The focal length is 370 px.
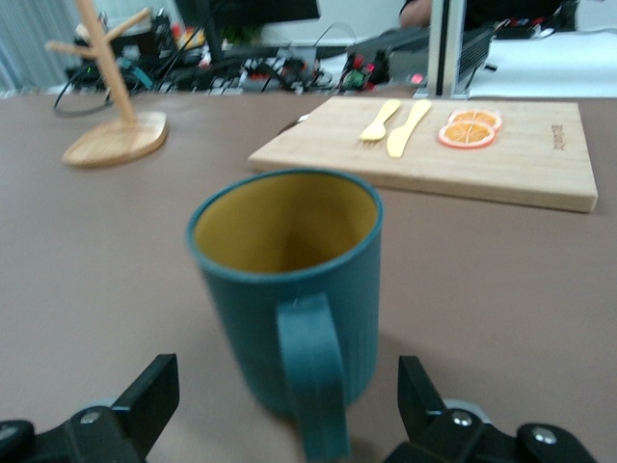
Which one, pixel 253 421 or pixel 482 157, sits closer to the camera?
pixel 253 421

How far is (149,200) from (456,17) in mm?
466

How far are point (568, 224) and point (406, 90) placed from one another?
0.397 meters

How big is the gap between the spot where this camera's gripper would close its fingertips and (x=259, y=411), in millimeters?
39

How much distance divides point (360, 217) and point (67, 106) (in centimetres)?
93.6

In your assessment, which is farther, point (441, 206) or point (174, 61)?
point (174, 61)

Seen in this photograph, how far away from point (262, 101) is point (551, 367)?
621 millimetres

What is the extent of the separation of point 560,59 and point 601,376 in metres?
0.776

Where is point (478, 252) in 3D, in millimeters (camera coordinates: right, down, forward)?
(122, 12, 271)

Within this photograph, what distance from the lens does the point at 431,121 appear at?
1.486 feet

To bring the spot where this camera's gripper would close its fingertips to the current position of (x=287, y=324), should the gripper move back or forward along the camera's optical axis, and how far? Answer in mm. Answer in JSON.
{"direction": "back", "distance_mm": 39}

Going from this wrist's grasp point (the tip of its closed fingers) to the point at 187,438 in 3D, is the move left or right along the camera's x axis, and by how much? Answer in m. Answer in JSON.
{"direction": "left", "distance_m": 0.050}

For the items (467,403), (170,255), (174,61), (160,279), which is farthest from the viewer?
(174,61)

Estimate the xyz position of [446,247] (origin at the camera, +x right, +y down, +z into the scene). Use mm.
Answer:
(101, 9, 279)

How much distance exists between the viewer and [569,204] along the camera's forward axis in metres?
0.297

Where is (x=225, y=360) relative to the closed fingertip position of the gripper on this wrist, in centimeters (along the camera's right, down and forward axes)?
(-4.0, 1.0, 5.2)

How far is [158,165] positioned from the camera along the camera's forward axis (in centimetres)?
47.9

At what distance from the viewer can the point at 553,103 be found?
460 mm

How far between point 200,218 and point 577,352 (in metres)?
0.203

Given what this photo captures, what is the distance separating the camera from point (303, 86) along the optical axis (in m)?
0.730

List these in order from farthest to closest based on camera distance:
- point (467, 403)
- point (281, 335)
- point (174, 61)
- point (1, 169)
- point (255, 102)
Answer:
point (174, 61)
point (255, 102)
point (1, 169)
point (467, 403)
point (281, 335)

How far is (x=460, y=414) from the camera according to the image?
0.348 ft

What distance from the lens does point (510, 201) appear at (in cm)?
31.6

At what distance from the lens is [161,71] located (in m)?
0.931

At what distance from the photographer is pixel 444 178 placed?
334 millimetres

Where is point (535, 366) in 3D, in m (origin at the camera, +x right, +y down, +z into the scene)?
(0.116, 0.067, 0.191)

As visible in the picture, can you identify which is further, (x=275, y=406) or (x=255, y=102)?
(x=255, y=102)
